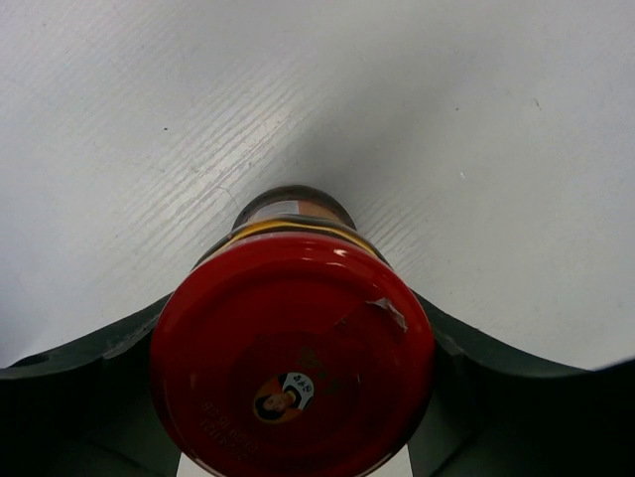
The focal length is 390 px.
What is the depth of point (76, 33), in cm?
18.4
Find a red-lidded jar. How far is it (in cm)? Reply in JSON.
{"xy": [294, 343], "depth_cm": 8.5}
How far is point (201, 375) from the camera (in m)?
0.09
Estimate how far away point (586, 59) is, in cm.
19.7
